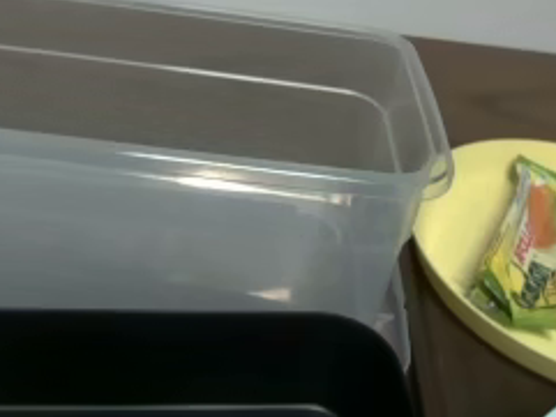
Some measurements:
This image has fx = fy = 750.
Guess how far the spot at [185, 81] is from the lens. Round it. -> 37 centimetres
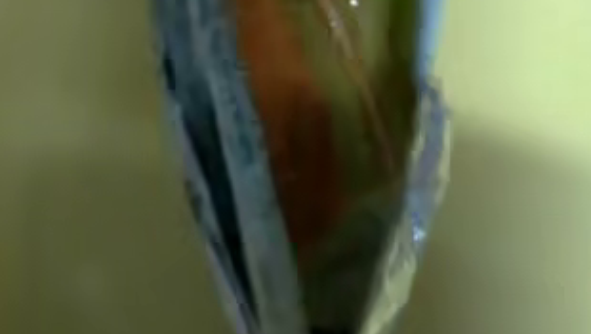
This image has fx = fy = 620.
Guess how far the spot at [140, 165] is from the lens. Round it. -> 10 centimetres
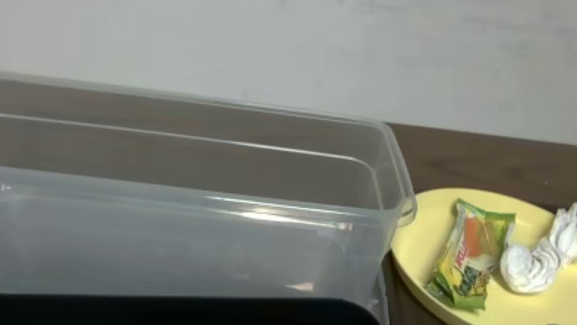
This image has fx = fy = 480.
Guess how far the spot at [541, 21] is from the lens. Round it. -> 55 centimetres
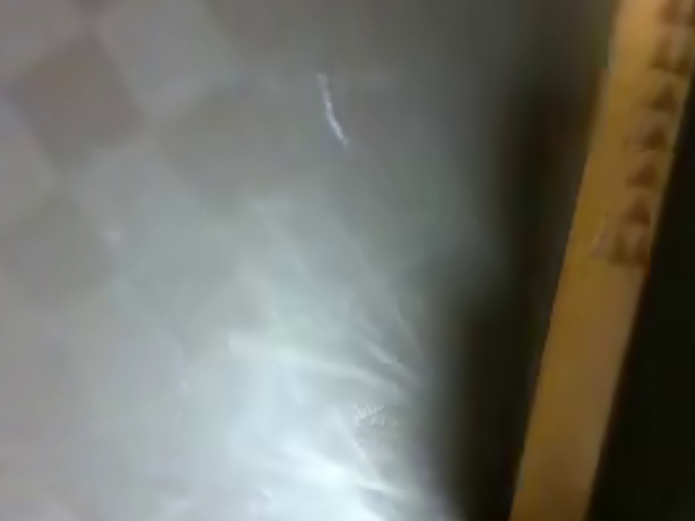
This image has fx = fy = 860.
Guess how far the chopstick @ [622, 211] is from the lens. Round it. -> 8 centimetres
